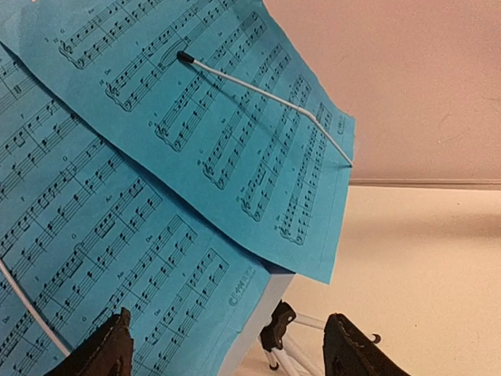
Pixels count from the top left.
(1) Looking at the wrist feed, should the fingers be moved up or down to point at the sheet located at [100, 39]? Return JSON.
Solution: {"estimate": "up"}
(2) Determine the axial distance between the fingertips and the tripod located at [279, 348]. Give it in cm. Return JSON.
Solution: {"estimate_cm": 14.2}
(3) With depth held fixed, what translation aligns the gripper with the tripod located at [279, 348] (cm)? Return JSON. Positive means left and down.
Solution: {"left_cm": -5.9, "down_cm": 23.7}
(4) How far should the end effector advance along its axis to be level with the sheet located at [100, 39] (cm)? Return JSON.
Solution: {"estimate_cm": 13.6}
